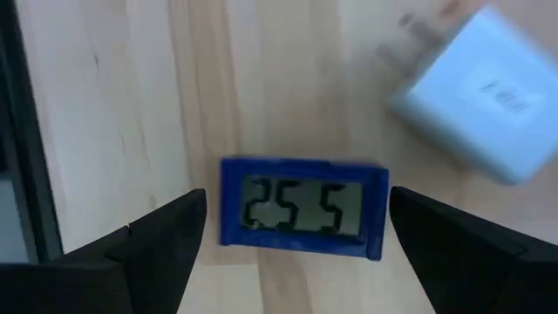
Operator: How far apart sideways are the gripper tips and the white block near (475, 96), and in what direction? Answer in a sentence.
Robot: Measured sideways from the fingers, the position of the white block near (475, 96) is 2.0 in to the right.
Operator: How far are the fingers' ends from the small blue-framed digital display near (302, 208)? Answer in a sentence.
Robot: Measured at the fingertips, my distance to the small blue-framed digital display near (302, 208) is 0.1 in.
